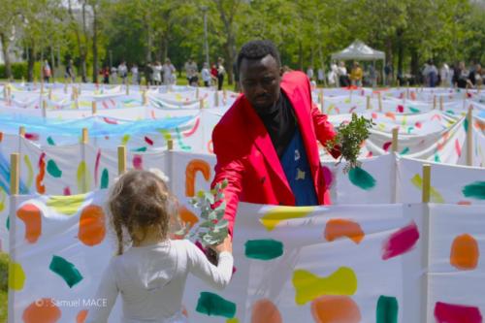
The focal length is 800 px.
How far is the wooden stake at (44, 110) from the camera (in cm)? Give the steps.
Edges: (44, 99), (44, 118)
Actual size ≈ 25.8 cm
Size in pixels = 118 - 99 = 19 px
Depth = focal length × actual size / size in pixels = 800 × 25.8 / 19 = 1086.3 cm
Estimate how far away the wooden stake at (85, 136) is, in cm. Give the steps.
Edges: (84, 127), (84, 143)
Actual size ≈ 15.7 cm
Size in pixels = 143 - 127 = 16 px
Depth = focal length × actual size / size in pixels = 800 × 15.7 / 16 = 785.0 cm
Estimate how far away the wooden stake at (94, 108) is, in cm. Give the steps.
Edges: (94, 100), (93, 114)
Actual size ≈ 19.7 cm
Size in pixels = √((94 - 93)² + (114 - 100)²) = 14 px
Depth = focal length × actual size / size in pixels = 800 × 19.7 / 14 = 1125.7 cm
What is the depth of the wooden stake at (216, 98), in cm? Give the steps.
Edges: (216, 90), (216, 106)
Actual size ≈ 33.5 cm
Size in pixels = 106 - 90 = 16 px
Depth = focal length × actual size / size in pixels = 800 × 33.5 / 16 = 1675.0 cm
